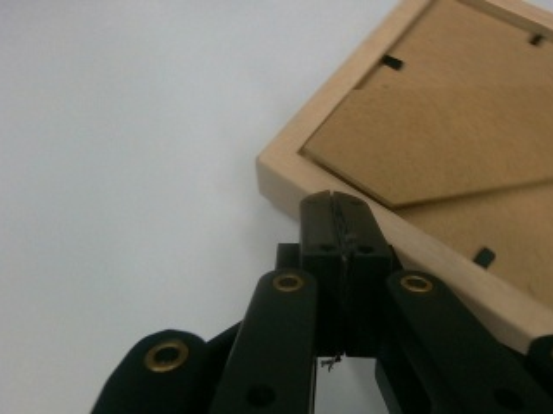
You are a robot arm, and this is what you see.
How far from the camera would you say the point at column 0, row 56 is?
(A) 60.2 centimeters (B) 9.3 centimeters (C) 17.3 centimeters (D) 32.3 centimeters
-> C
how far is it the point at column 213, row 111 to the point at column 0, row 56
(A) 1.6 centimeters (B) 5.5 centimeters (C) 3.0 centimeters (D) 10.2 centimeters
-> D
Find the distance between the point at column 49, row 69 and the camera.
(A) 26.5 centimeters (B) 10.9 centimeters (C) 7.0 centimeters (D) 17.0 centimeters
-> D
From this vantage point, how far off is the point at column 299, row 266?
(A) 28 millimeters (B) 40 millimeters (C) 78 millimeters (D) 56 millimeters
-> C
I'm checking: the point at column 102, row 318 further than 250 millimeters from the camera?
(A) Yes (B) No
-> B
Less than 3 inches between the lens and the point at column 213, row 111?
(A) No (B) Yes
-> A
